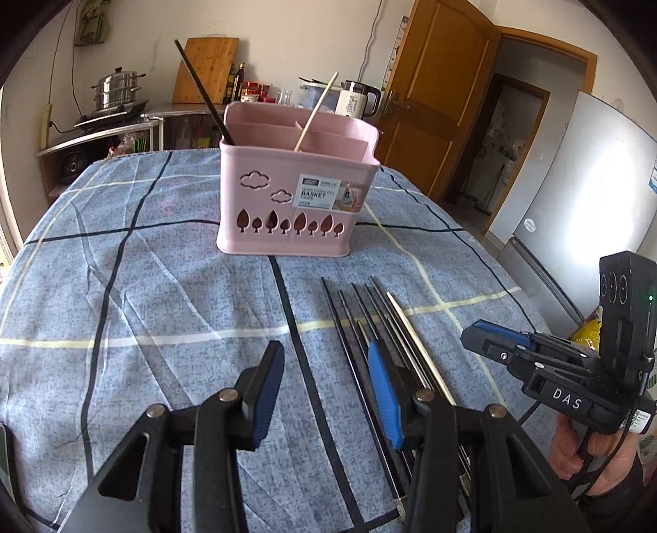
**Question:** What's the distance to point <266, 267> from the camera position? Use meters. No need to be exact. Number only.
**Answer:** 0.24

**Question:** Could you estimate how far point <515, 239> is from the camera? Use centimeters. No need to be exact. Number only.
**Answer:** 82

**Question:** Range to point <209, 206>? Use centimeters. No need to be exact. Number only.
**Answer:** 29

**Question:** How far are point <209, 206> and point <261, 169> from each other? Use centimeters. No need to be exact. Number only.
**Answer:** 13

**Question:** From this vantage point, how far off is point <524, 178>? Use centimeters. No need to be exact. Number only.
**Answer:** 190

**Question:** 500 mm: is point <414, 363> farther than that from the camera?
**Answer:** no

